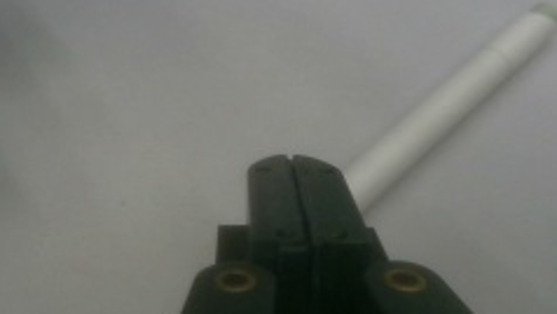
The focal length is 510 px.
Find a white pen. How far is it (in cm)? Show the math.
Pixel: (504, 57)
Edges: (439, 87), (464, 115)
Span in pixels = sqrt((464 - 439)^2 + (115 - 87)^2) = 38 px
True span ≈ 1.2 cm
Depth = focal length * true span / span in pixels = 510 * 1.2 / 38 = 16.1 cm
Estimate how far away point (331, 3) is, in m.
0.194
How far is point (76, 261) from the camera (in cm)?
16.3
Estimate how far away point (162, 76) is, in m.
0.189
